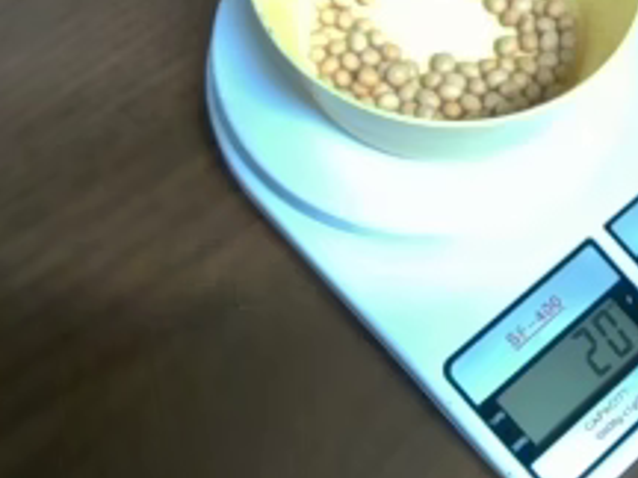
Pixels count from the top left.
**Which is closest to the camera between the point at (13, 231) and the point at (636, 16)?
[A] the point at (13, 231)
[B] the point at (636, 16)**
[B]

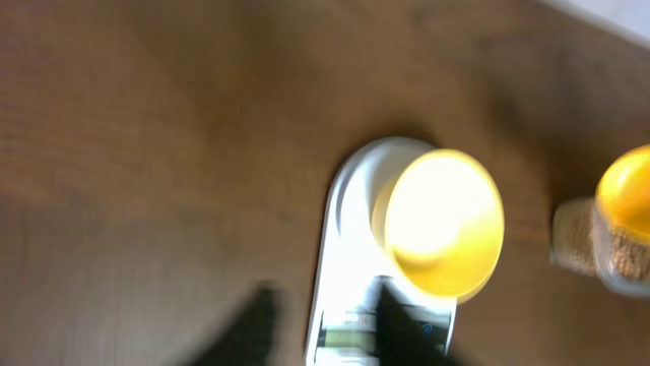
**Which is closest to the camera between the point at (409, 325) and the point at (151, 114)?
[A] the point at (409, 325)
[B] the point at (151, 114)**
[A]

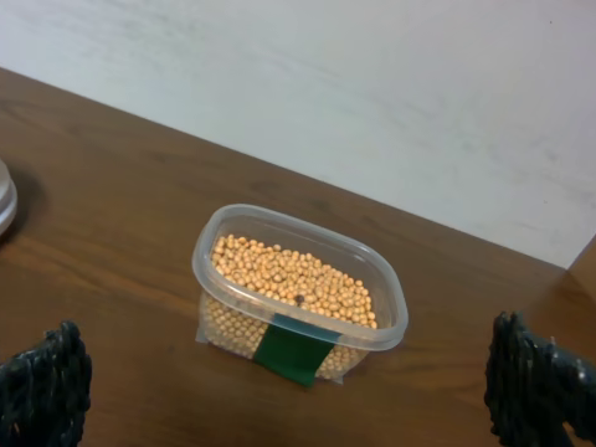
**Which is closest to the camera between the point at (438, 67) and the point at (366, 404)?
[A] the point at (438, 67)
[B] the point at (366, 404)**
[B]

